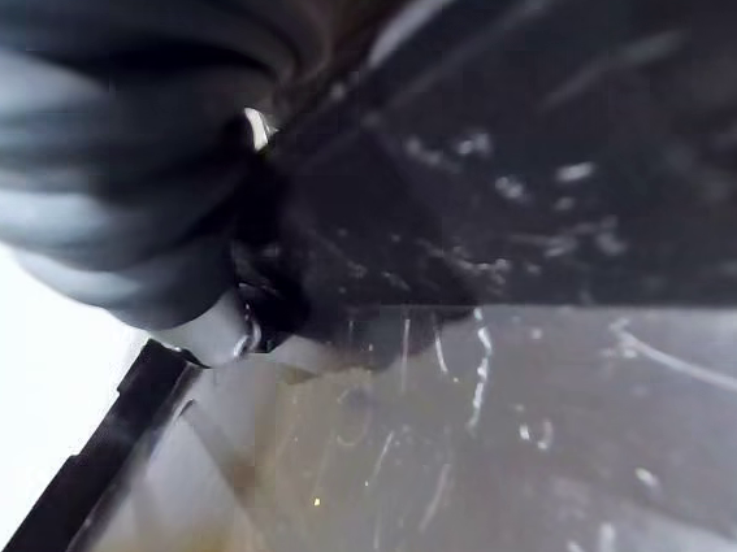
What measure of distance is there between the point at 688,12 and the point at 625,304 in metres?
0.040

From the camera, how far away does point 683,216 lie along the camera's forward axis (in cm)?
5.2

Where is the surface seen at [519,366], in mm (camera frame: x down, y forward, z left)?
(15, 70, -25)

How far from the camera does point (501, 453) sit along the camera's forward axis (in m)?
0.064

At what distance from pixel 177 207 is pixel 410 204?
3.8 centimetres

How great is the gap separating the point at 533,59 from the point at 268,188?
0.047 meters

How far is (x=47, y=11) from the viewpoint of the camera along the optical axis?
0.130 feet

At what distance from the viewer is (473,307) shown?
3.23 inches

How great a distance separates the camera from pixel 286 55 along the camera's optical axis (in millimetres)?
65

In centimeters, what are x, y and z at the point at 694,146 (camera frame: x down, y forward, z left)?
(-1.4, 4.6, -3.4)

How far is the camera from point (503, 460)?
63mm

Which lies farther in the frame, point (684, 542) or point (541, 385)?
point (541, 385)

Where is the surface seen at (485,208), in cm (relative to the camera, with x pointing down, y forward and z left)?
(-1.0, 6.5, -1.8)

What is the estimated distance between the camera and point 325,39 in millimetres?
65

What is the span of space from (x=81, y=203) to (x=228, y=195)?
2.2 centimetres

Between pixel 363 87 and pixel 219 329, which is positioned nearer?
pixel 363 87

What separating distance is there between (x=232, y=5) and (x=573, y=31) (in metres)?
0.041

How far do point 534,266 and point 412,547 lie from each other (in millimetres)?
50

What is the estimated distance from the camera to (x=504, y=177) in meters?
0.060

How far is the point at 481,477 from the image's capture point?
0.210ft
